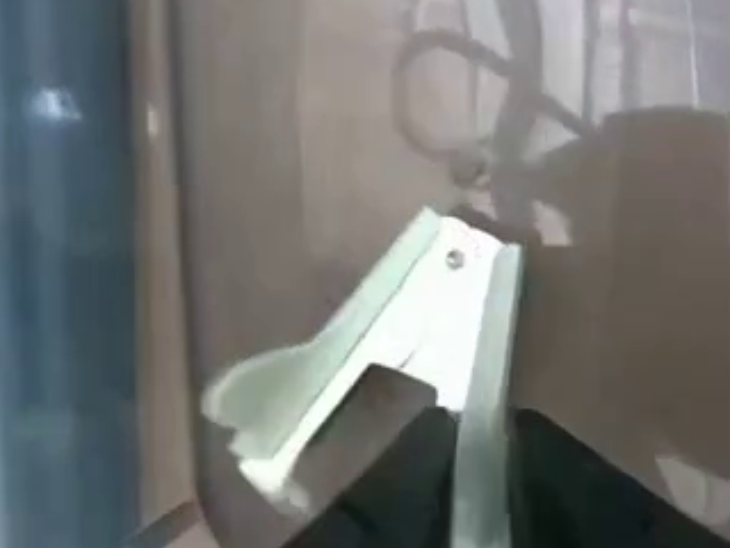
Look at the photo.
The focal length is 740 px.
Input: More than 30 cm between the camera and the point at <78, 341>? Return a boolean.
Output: False
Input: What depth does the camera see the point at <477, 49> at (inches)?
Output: Around 5.2 in.
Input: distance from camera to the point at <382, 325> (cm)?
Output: Approximately 14.0 cm.
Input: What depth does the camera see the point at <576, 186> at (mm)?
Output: I'd estimate 128 mm.
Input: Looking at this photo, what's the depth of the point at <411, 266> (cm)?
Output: The camera is 13.7 cm from the point at <411, 266>.
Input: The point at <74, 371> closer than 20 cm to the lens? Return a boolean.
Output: True
